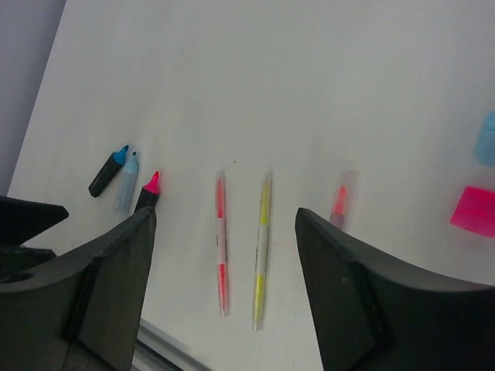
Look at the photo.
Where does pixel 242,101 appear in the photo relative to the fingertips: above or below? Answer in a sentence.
Pixel 242,101 appears above the fingertips in the photo.

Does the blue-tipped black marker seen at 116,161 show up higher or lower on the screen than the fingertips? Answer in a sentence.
The blue-tipped black marker seen at 116,161 is higher in the picture.

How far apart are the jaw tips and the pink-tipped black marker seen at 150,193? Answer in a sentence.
Measured at the fingertips, my distance to the pink-tipped black marker seen at 150,193 is 28.5 centimeters.

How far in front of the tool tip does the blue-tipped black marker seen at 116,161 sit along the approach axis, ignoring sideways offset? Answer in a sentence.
Projected onto the approach axis, the distance from the fingertips to the blue-tipped black marker seen at 116,161 comes to 23.6 centimeters.

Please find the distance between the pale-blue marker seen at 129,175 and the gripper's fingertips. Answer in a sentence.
The pale-blue marker seen at 129,175 sits 33.4 centimeters from the gripper's fingertips.

